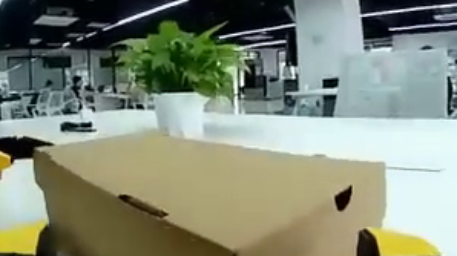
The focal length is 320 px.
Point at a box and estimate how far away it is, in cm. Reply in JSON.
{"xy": [223, 241], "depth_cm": 10.7}
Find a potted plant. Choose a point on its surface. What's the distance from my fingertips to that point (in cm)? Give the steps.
Where the fingertips would meet: pixel (221, 216), depth ≈ 12.8 cm
Potted plant: pixel (186, 68), depth ≈ 88.8 cm
Ahead = object depth - fingertip depth = 88.8 - 12.8 = 76.0 cm
Right of the fingertips ≈ -3.3 cm
Down from the fingertips ≈ -10.2 cm
Straight-line distance = √(ahead² + right² + down²) = √(76.0² + (-3.3)² + (-10.2)²) = 76.8 cm
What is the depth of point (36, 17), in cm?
537.0
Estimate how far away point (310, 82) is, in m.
5.12
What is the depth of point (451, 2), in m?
4.25
